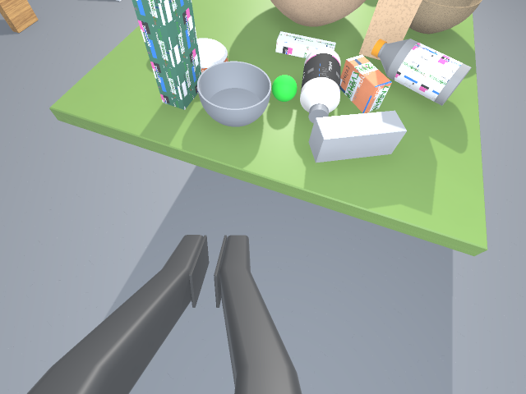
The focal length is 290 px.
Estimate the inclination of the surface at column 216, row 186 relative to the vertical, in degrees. 90°
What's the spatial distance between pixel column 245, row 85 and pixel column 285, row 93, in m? 0.079 meters
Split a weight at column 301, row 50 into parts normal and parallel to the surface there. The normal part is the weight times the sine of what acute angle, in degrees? 0°
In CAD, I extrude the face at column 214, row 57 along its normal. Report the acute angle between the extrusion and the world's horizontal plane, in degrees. 89°
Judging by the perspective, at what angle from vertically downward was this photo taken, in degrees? 31°
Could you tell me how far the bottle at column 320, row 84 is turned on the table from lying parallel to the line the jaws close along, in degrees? 82°
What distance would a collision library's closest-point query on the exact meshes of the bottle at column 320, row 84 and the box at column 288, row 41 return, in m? 0.056 meters
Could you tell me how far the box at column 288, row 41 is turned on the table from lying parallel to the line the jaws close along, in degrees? 14°
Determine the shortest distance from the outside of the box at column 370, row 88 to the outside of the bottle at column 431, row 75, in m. 0.052 meters
